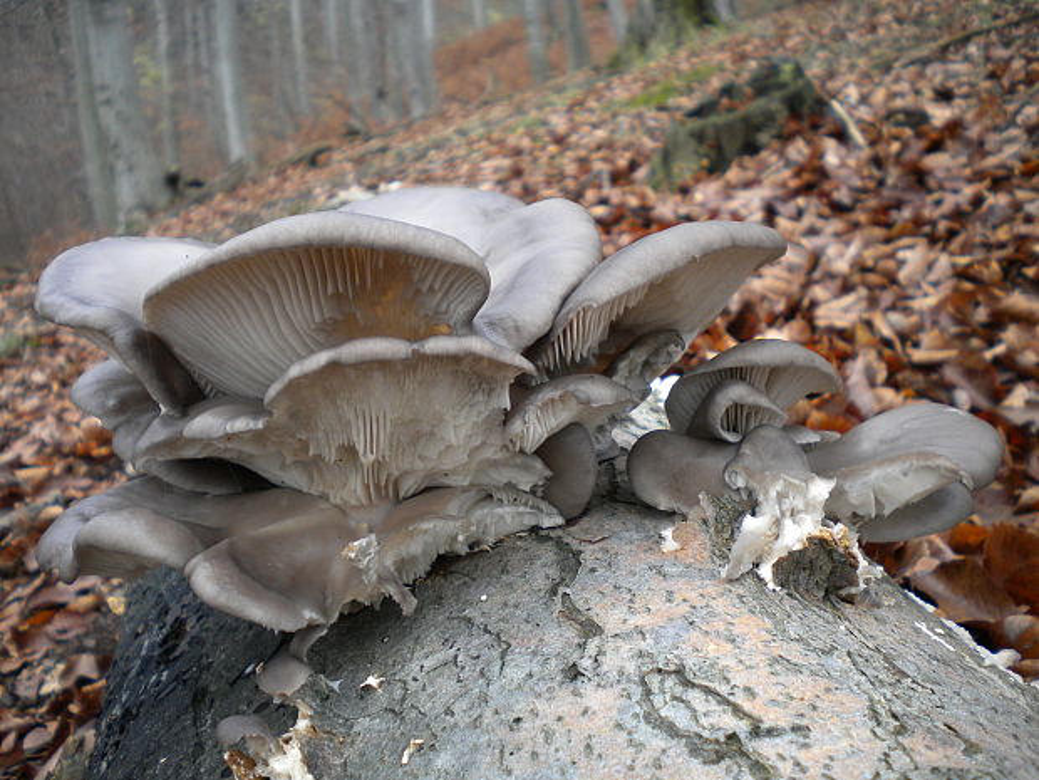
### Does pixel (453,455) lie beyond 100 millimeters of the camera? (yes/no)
Yes.

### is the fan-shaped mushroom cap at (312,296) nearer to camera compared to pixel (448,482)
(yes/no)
Yes.

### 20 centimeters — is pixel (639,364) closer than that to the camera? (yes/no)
No.

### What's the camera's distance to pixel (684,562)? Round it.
11 inches from the camera.

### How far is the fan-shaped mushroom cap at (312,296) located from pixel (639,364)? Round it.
Estimated: 5 inches.

